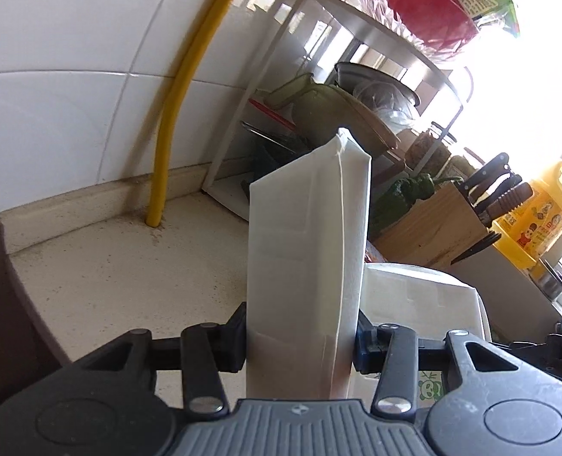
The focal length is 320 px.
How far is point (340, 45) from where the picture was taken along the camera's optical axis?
1.664 feet

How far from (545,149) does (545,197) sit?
0.18 metres

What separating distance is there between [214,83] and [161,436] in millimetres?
373

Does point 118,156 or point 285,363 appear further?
point 118,156

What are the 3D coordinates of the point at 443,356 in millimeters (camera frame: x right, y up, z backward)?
(47, -37, -80)

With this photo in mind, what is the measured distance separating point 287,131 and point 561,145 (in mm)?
629

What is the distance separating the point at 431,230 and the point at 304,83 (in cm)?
30.0

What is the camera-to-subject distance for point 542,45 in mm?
466

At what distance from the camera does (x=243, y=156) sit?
1.673 feet

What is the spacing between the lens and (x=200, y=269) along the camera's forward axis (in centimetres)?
34.5

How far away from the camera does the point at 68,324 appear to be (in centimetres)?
21.0

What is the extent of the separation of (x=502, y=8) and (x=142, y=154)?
0.48 metres

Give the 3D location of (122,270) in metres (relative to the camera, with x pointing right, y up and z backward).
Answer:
(-0.154, -0.040, -0.284)

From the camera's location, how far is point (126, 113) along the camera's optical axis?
0.890 ft

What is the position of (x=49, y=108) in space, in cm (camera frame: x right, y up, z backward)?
(-18.4, 9.5, -19.4)

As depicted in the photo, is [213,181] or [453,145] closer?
[213,181]

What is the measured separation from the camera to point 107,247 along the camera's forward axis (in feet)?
0.97

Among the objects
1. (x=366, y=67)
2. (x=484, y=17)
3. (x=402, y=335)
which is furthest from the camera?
(x=366, y=67)

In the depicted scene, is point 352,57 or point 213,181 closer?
point 213,181

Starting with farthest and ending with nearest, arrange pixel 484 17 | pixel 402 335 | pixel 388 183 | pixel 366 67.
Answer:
pixel 388 183
pixel 366 67
pixel 484 17
pixel 402 335

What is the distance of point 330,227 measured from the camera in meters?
0.09

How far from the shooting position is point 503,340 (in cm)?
49.5

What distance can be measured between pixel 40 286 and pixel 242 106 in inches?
12.32
